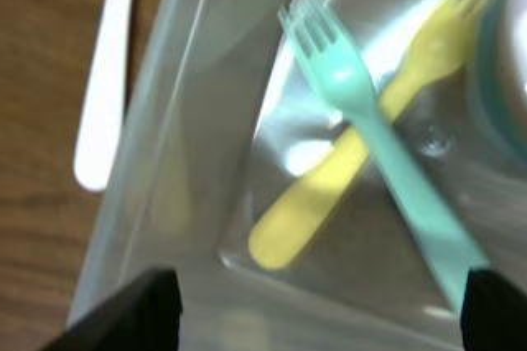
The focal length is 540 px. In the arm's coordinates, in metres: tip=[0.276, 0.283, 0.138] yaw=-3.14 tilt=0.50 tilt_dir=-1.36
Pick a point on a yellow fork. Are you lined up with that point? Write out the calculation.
Yellow fork: at (292, 219)
Spot straight below the gripper: (349, 201)
Gap right in the image ~ -0.025 m
Gap up in the image ~ -0.008 m
Image right, in the arm's axes = (cos(yaw), sin(yaw)) = (cos(-3.14), sin(-3.14)) = (-1.000, -0.002)
Image up, in the arm's axes = (-sin(yaw), cos(yaw)) = (0.002, -1.000)
Move = gap right * image right + gap up * image up = -0.025 * (-1.000, -0.002) + (-0.008) * (0.002, -1.000) = (0.025, 0.008) m
New position = tip + move = (0.276, 0.283) + (0.025, 0.008) = (0.301, 0.291) m
Distance to move = sqrt(0.025**2 + 0.008**2) = 0.026 m
Lined up (within 0.02 m)? 0.026 >= 0.02, so no
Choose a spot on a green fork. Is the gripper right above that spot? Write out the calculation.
Green fork: at (318, 37)
Spot straight below the gripper: (349, 201)
Gap right in the image ~ -0.014 m
Gap up in the image ~ 0.073 m
Image right, in the arm's axes = (cos(yaw), sin(yaw)) = (cos(-3.14), sin(-3.14)) = (-1.000, -0.002)
Image up, in the arm's axes = (-sin(yaw), cos(yaw)) = (0.002, -1.000)
Move = gap right * image right + gap up * image up = -0.014 * (-1.000, -0.002) + 0.073 * (0.002, -1.000) = (0.014, -0.073) m
New position = tip + move = (0.276, 0.283) + (0.014, -0.073) = (0.290, 0.210) m
Distance to move = sqrt(0.014**2 + (-0.073)**2) = 0.074 m
Lined up (within 0.02 m)? 0.074 >= 0.02, so no
